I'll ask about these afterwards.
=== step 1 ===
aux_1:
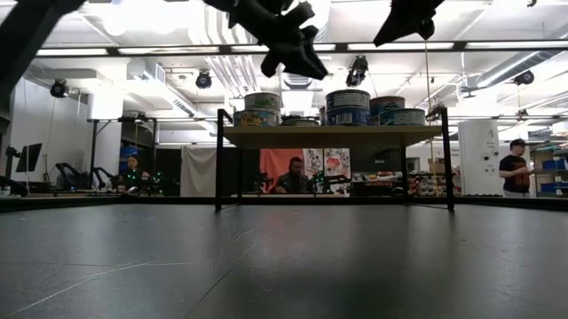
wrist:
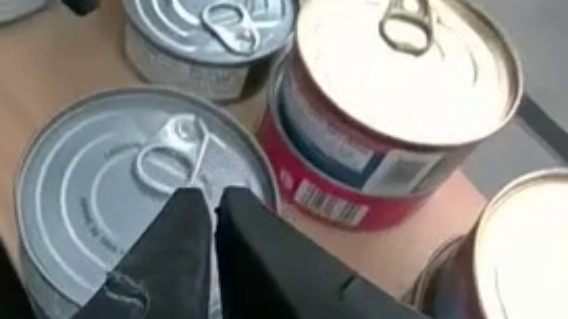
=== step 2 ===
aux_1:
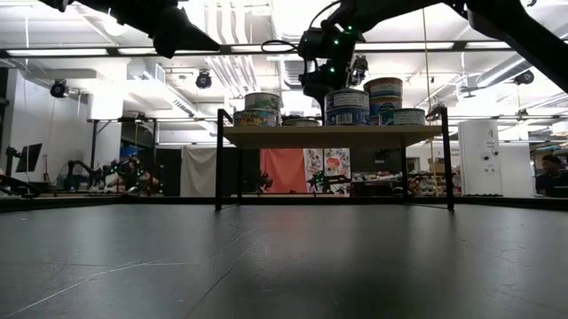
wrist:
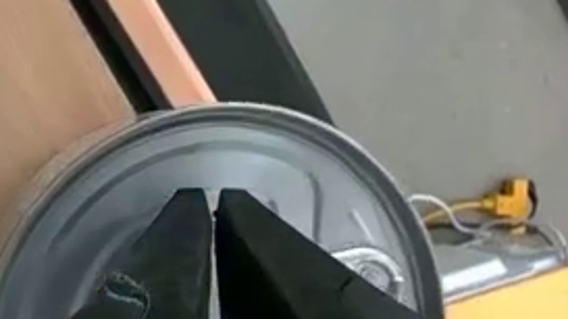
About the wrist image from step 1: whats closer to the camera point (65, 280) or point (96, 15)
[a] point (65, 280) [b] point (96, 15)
[a]
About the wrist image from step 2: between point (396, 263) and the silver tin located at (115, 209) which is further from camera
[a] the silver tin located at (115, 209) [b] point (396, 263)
[b]
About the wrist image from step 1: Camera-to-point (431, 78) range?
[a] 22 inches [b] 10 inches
[b]
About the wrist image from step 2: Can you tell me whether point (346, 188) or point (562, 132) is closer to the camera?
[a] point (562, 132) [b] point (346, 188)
[b]
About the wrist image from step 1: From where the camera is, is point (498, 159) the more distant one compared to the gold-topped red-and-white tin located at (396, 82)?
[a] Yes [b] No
[a]
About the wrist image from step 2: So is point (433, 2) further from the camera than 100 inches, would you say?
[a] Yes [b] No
[b]
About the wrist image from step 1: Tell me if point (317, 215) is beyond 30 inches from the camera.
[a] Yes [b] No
[b]
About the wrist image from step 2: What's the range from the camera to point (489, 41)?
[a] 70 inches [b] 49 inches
[b]
